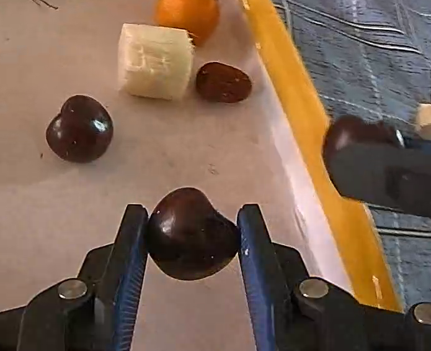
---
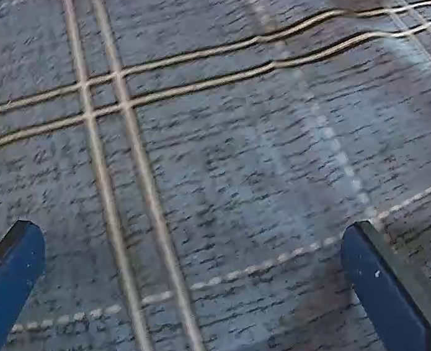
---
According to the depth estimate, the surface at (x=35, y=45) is 15.4 centimeters from the camera.
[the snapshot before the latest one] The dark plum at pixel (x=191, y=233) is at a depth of 11.4 centimeters.
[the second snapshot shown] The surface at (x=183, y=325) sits 10.9 centimeters from the camera.
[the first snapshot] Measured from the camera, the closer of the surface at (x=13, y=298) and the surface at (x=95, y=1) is the surface at (x=13, y=298).
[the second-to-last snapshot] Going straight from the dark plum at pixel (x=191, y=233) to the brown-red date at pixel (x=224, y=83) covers 10.1 centimeters.
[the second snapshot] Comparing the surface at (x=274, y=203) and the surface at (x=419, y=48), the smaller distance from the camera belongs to the surface at (x=274, y=203).
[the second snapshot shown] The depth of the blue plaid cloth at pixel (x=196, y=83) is 14.7 centimeters.
